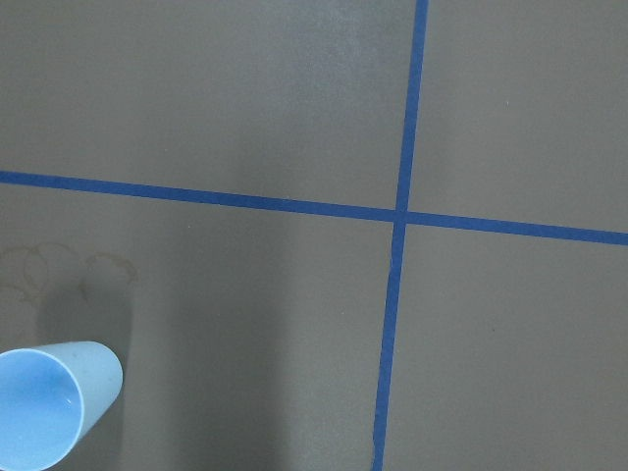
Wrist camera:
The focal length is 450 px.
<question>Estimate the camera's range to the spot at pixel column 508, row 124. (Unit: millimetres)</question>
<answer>370 mm.</answer>
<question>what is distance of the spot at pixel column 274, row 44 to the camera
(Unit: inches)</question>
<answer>14.7 in.</answer>
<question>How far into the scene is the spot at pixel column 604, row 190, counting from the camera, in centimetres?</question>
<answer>36.8 cm.</answer>
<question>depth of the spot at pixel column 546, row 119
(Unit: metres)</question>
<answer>0.370 m.</answer>
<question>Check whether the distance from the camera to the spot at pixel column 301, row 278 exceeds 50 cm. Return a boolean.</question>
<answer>False</answer>
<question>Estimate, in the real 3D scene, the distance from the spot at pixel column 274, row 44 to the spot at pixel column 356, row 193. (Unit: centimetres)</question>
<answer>14.1 cm.</answer>
